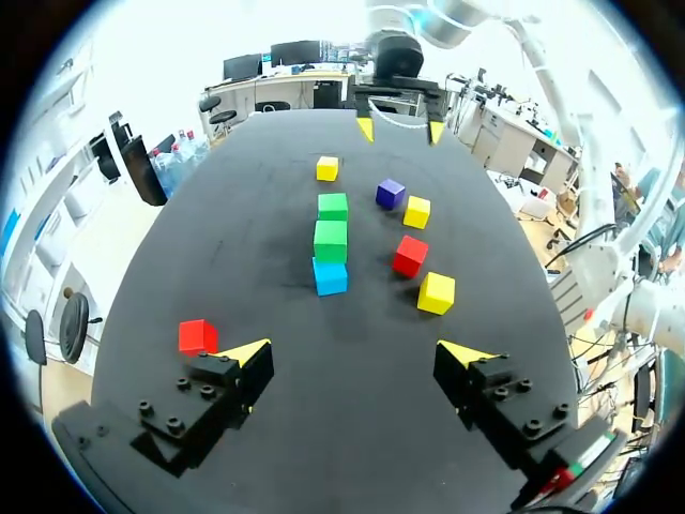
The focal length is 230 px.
Project the centers of the yellow cube at <436, 293> and the green cube at <329, 232> onto the image's horizontal axis. Which end of the resulting interval, right or left, comes from the green cube at <329, 232>?
Answer: Left
Sweeping upward from the bottom border of the picture, would the purple cube at <391, 192> be reached after the yellow cube at <436, 293>?
Answer: Yes
To put a marker next to the yellow cube at <436, 293> on the side farthest from the green cube at <329, 232>, should it go on the right or left of the yellow cube at <436, 293> in the photo?
Answer: Right
